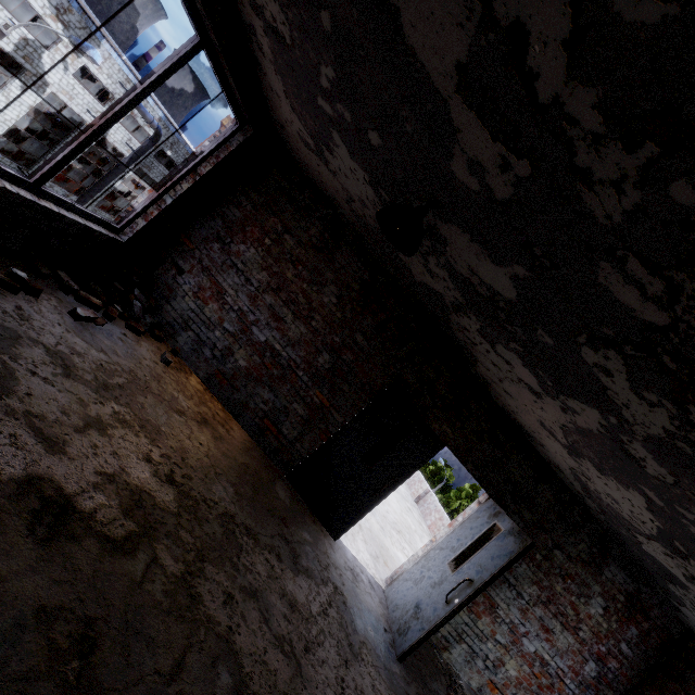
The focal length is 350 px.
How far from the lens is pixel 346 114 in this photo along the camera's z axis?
2779 mm

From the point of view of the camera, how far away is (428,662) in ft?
15.9

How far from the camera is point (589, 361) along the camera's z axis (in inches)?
95.2

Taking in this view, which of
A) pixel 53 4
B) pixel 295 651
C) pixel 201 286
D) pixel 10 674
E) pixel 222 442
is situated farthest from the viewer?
pixel 53 4

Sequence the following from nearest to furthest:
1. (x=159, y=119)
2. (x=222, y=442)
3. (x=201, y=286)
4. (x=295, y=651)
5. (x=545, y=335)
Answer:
(x=545, y=335), (x=295, y=651), (x=222, y=442), (x=201, y=286), (x=159, y=119)

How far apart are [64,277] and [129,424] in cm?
203

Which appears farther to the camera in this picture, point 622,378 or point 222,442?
point 222,442

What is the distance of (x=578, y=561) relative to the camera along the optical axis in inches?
214

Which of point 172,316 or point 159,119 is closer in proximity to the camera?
point 172,316

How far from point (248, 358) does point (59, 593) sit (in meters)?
3.61

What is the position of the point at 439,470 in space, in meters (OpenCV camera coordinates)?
(13.33, 17.90, 50.47)

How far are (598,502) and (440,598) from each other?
8.09ft

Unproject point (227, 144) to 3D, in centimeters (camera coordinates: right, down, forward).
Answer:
(-155, -262, 450)

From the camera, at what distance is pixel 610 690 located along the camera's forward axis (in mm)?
5484

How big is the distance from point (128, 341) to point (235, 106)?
3095 millimetres

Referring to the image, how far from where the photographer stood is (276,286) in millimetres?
5242

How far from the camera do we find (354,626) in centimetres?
395

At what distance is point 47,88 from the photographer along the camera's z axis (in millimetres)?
20312

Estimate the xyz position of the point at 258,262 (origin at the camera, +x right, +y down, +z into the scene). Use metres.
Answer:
(-1.33, -1.28, 5.23)

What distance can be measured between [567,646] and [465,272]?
635 centimetres

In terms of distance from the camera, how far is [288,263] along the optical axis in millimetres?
5242

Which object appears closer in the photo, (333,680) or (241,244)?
(333,680)

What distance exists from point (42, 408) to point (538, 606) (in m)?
6.96
